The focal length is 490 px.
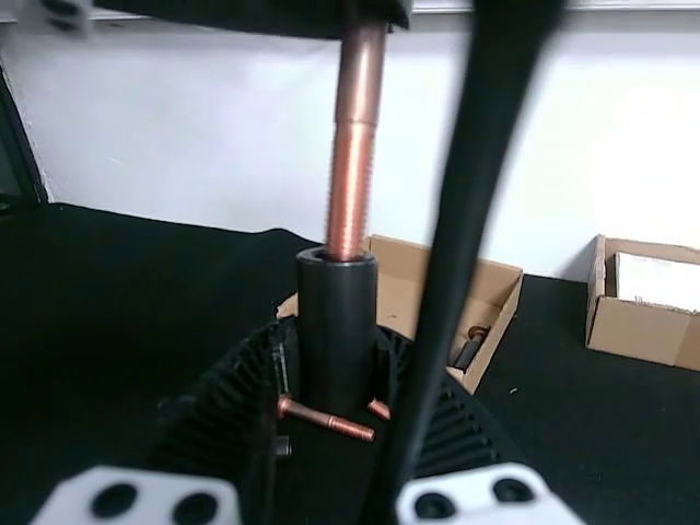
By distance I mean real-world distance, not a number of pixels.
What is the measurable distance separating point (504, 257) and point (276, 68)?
0.303m

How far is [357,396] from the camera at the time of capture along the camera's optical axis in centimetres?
12.4

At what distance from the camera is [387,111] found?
48.4 cm

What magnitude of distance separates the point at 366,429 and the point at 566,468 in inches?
4.88

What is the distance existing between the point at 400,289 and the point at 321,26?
0.382 m

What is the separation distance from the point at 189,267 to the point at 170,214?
0.491 ft

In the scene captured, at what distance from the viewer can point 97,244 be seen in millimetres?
600

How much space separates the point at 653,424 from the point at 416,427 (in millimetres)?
308

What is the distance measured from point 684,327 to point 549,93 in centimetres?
21.6

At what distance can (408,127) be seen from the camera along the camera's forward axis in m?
0.483

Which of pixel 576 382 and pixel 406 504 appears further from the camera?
pixel 576 382

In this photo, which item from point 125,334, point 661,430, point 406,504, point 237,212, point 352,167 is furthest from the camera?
point 237,212

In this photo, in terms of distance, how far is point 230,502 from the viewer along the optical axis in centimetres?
7.2

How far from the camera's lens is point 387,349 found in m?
0.123

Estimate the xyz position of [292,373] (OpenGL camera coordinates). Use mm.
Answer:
(-17, -27, -121)

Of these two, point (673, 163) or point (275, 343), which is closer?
point (275, 343)

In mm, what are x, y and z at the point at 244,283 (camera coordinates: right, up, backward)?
(-121, -21, -499)

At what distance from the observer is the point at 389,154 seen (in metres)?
0.503

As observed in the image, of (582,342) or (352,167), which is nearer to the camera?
(352,167)

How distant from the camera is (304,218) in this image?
0.575m

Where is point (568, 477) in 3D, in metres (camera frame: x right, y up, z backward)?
(0.122, -0.128, -0.295)

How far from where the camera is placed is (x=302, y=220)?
22.73 inches

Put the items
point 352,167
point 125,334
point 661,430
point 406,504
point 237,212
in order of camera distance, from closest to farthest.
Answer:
point 406,504
point 352,167
point 661,430
point 125,334
point 237,212
